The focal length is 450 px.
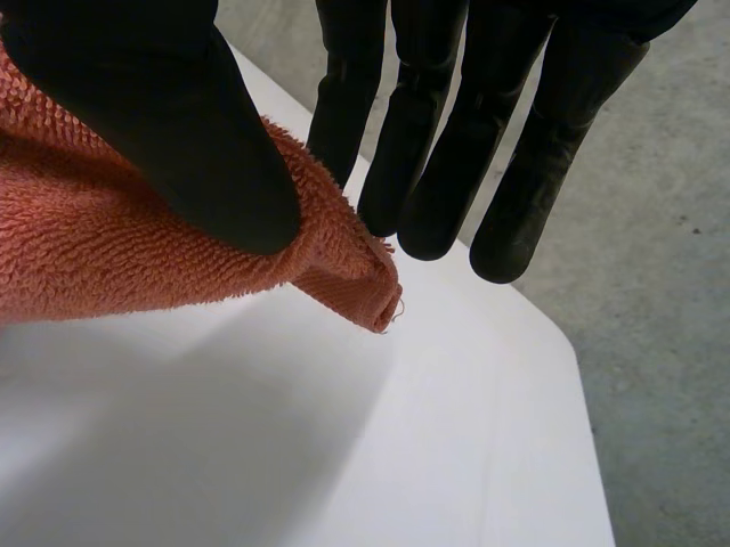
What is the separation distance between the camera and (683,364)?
2.017 ft

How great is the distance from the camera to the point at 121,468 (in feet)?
0.547

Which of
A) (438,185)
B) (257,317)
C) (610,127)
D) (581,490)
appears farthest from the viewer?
(610,127)

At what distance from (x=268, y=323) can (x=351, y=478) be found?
10.0cm

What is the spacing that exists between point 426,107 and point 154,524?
17.3cm

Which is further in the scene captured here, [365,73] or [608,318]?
[608,318]

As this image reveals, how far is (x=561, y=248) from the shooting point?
2.025 ft

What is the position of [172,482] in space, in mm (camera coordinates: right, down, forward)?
(-74, 83, 174)

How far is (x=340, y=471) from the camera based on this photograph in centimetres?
22.5

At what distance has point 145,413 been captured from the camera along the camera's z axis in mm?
187

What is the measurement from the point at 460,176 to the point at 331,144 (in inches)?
1.87

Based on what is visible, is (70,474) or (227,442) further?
(227,442)

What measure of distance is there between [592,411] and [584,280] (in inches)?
8.44

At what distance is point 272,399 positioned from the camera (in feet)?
0.762

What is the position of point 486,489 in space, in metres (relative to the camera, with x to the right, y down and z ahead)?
(0.080, 0.140, 0.285)

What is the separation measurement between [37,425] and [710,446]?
2.651ft

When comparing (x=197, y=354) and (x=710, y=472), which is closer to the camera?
(x=197, y=354)

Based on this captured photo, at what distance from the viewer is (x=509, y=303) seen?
0.583 m

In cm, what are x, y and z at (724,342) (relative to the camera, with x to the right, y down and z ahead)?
(48.2, 9.6, 59.0)

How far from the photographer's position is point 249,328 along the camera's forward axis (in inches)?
10.16

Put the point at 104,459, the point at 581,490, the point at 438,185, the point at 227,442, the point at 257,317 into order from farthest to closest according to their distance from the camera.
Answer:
1. the point at 581,490
2. the point at 257,317
3. the point at 227,442
4. the point at 104,459
5. the point at 438,185

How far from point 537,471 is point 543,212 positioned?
28.7cm

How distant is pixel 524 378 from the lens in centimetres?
44.1
